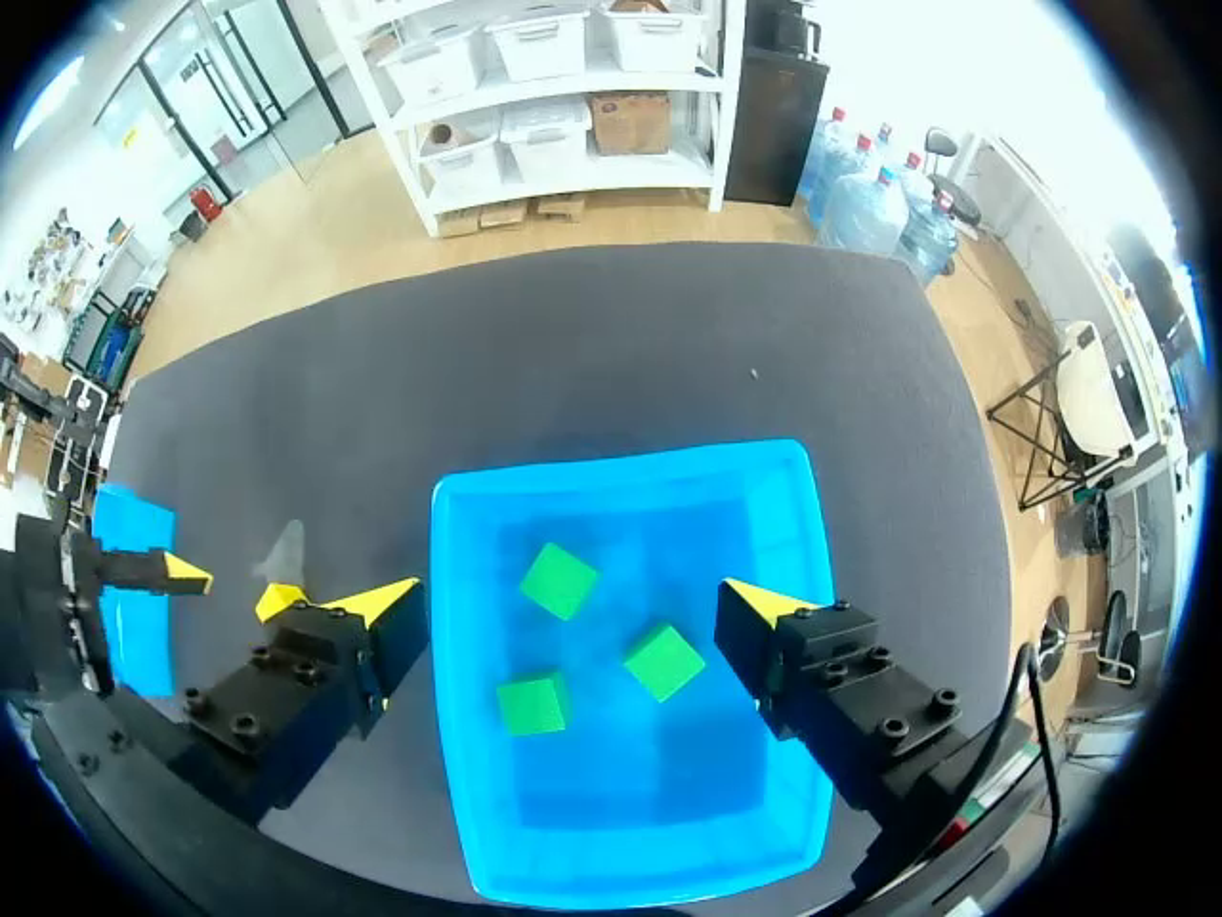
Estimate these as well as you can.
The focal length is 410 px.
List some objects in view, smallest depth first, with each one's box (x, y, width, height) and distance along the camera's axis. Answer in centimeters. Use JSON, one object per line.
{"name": "green cube", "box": [624, 623, 82, 80], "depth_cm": 16.7}
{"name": "green cube", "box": [496, 672, 73, 64], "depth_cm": 17.1}
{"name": "green cube", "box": [519, 543, 79, 78], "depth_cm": 19.8}
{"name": "large blue water bottle", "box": [817, 166, 92, 90], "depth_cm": 83.2}
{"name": "large blue water bottle", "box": [808, 134, 65, 97], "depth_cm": 89.8}
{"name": "white plastic storage bin", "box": [500, 97, 92, 86], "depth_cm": 101.4}
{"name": "white plastic storage bin", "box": [418, 113, 84, 82], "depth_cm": 101.7}
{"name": "cardboard box", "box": [590, 92, 80, 63], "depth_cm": 106.0}
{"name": "white metal shelf", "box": [428, 138, 284, 76], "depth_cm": 115.8}
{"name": "cardboard box", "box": [537, 193, 49, 29], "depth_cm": 127.2}
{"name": "cardboard box", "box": [479, 199, 50, 30], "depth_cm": 130.1}

